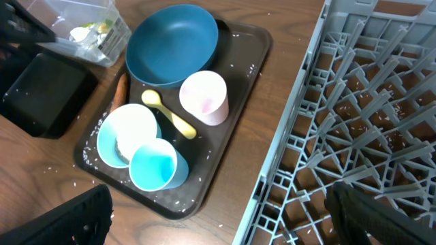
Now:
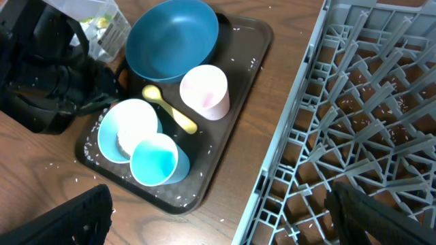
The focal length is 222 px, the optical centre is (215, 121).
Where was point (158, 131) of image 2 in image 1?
[157, 136]
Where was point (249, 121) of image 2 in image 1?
[248, 126]
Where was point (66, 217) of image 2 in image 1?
on the gripper
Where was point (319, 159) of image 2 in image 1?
[317, 165]
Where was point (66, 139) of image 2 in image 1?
[65, 144]
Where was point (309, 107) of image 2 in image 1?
[307, 113]
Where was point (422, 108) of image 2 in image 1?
[419, 115]
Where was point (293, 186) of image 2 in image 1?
[291, 192]
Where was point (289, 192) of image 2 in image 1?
[288, 198]
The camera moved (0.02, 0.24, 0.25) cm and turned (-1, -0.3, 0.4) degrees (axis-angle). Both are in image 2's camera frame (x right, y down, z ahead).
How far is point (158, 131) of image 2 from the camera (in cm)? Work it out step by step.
In image 1: (157, 136)
Lens distortion: small
With the camera's turn undone = (157, 136) rotated by (1, 0.3, -0.4) degrees = (158, 132)
Shift in y = 132 - 131 = 1 px, too small to triangulate
Estimated depth ≈ 39.1 cm
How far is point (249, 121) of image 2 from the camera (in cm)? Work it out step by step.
In image 1: (248, 126)
Lens distortion: small
With the camera's turn undone = (248, 126) rotated by (1, 0.3, -0.4) degrees = (249, 122)
Shift in y = 122 - 121 = 1 px, too small to triangulate
Estimated depth ≈ 40.0 cm
